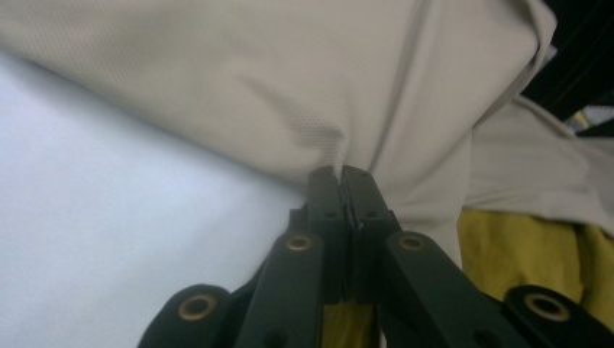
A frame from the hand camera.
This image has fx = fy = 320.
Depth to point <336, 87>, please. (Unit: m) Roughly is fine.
0.12 m.
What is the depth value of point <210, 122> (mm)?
101 mm.
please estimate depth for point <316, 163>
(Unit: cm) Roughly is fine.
11 cm.
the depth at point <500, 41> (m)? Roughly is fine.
0.16 m.
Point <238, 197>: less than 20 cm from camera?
Yes.
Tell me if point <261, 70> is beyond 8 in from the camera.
No.
